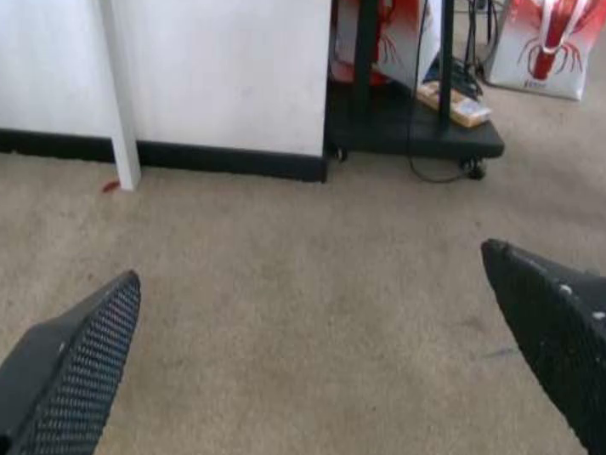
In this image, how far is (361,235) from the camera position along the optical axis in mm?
826

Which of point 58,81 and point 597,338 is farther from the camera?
point 58,81

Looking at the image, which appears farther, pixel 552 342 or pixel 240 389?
pixel 240 389

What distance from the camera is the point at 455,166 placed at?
1.05 meters

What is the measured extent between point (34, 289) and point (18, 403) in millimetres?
716

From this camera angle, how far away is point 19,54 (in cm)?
84.8

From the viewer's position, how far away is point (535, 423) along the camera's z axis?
0.57 metres

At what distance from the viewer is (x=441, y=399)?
1.912 feet

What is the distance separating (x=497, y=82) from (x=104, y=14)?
1.25m

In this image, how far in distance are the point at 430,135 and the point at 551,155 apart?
0.39 metres

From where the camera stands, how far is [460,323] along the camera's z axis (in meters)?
0.69

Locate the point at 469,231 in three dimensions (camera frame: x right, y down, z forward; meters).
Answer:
(0.341, 0.008, 0.862)

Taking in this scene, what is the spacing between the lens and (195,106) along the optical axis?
887mm

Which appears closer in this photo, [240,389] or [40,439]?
[40,439]

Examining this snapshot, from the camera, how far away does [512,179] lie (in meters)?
1.02

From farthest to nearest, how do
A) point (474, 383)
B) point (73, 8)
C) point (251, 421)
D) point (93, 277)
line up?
1. point (73, 8)
2. point (93, 277)
3. point (474, 383)
4. point (251, 421)

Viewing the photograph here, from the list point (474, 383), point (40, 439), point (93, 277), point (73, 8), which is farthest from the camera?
point (73, 8)

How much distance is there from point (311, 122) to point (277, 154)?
0.306 ft

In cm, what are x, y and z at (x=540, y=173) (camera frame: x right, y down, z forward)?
(58.6, -9.9, 105.3)

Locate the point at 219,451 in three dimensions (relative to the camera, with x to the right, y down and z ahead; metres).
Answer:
(-0.102, 0.209, 0.502)

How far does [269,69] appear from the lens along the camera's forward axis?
2.785ft

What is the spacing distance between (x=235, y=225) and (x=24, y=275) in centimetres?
38.2

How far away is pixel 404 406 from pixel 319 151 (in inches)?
19.02
